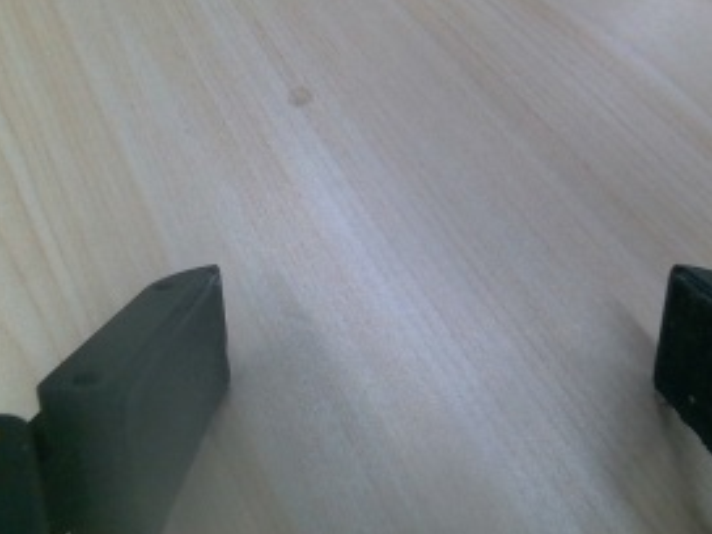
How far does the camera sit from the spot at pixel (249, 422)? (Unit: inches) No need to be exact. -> I'd estimate 4 inches.
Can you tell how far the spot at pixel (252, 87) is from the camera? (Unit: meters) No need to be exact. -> 0.14 meters, roughly.
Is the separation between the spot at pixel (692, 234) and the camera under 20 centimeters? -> Yes
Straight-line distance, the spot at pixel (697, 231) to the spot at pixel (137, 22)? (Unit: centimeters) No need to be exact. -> I'd say 15 centimeters.
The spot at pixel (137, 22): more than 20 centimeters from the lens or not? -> No
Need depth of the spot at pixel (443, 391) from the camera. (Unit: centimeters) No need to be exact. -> Its depth is about 10 centimeters.
